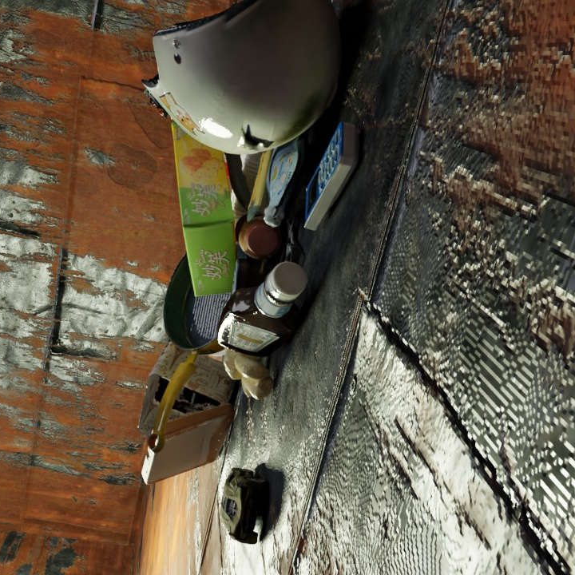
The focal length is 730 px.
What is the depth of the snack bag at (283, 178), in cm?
92.7
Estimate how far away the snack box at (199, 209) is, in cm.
104.3
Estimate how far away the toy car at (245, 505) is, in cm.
85.1
